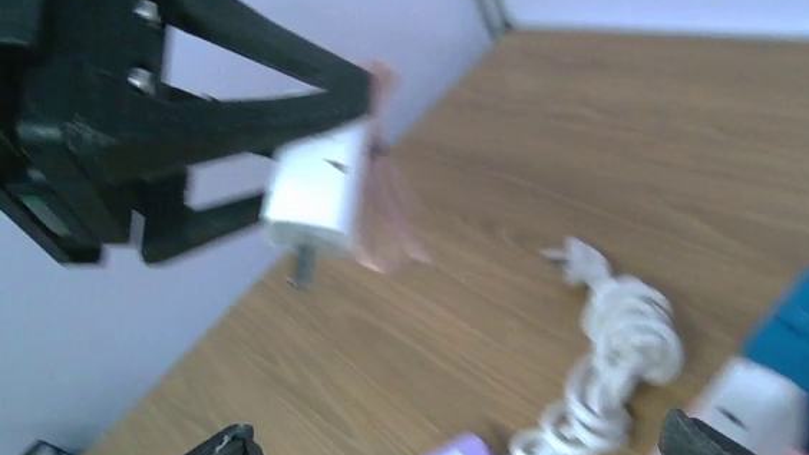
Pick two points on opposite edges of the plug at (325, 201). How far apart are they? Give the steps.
True size ≈ 2.8 cm
Opposite edges: (265, 193), (360, 206)
Size in pixels = sqrt((360 - 265)^2 + (206 - 193)^2) = 96 px
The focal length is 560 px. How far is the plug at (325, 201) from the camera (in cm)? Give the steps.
Distance from the camera = focal length * true size / size in pixels = 560 * 2.8 / 96 = 16.3 cm
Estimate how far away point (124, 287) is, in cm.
55.4
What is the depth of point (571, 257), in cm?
39.6
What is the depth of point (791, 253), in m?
0.366
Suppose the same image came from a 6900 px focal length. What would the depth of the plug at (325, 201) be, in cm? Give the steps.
Distance from the camera = focal length * true size / size in pixels = 6900 * 2.8 / 96 = 201.2 cm
